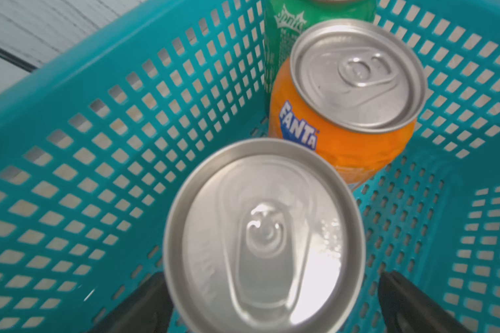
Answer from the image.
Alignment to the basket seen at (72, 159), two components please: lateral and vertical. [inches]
Correction is 3.9 inches to the left and 1.4 inches up.
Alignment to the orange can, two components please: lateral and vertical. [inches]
Correction is 1.1 inches to the right and 2.7 inches up.
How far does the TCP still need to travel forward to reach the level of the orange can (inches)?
0.8 inches from the fingertips.
